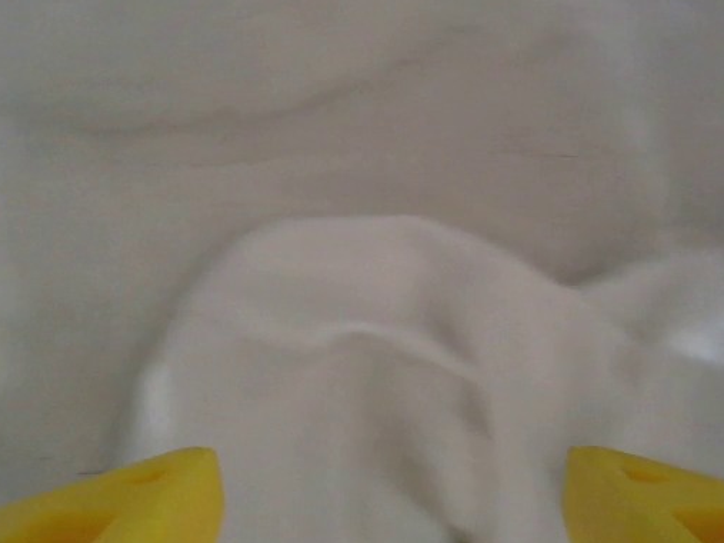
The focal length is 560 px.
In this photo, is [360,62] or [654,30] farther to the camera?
[654,30]

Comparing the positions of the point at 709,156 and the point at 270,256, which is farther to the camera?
the point at 709,156

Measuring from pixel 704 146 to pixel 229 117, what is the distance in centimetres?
29.4

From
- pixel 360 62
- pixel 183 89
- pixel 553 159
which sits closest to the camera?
pixel 183 89

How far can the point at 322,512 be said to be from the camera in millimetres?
171

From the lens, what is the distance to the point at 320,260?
19.0 centimetres

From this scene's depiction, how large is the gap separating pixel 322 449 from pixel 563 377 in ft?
0.322

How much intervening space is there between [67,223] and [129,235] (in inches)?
0.68

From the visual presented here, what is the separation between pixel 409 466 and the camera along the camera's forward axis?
6.69 inches

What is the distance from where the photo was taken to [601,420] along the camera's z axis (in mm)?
203

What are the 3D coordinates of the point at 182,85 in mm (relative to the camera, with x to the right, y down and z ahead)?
(-61, -63, 190)

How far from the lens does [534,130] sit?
0.874ft

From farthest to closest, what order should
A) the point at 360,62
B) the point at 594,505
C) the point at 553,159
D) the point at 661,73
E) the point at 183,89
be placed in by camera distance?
the point at 661,73
the point at 553,159
the point at 360,62
the point at 183,89
the point at 594,505

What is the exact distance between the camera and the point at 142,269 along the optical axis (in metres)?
0.180

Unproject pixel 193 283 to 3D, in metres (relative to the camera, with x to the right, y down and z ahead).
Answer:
(-0.055, 0.004, 0.187)

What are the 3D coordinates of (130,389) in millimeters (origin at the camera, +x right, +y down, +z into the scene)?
(-71, 36, 175)

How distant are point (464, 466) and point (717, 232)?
258 millimetres

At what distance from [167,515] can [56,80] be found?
15.0cm

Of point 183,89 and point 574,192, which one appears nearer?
point 183,89

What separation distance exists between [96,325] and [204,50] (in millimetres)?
99

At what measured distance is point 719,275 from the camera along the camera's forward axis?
0.237 meters

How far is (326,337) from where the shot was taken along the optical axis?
0.188 metres

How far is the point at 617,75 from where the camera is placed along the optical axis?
0.301 m
